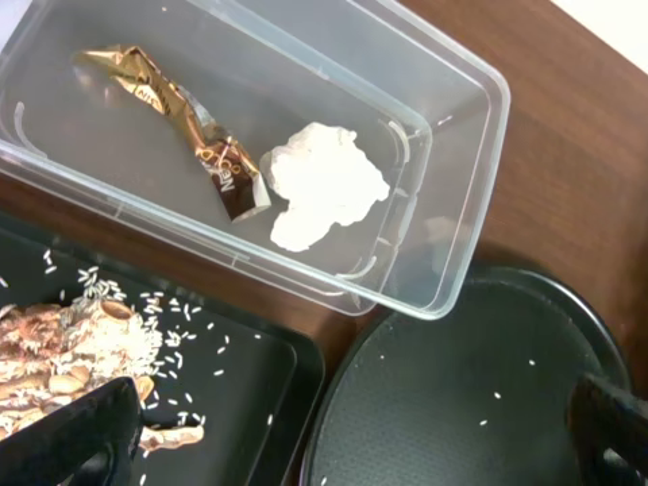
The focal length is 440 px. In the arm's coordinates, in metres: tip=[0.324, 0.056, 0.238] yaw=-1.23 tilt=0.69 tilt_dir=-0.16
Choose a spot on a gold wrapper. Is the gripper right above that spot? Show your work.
Gold wrapper: at (132, 69)
Spot straight below the gripper: (230, 330)
Gap right in the image ≈ -0.075 m
Gap up in the image ≈ 0.171 m
Image right, in the arm's axes = (cos(yaw), sin(yaw)) = (cos(-1.23), sin(-1.23)) = (0.334, -0.942)
Image up, in the arm's axes = (-sin(yaw), cos(yaw)) = (0.942, 0.334)
Move = gap right · image right + gap up · image up = -0.075 · (0.334, -0.942) + 0.171 · (0.942, 0.334) = (0.136, 0.128) m
Goal = tip + move = (0.324, 0.056) + (0.136, 0.128) = (0.460, 0.184) m
Length of the move = √(0.136² + 0.128²) = 0.187 m
Lined up (within 0.02 m)? 0.187 ≥ 0.02, so no
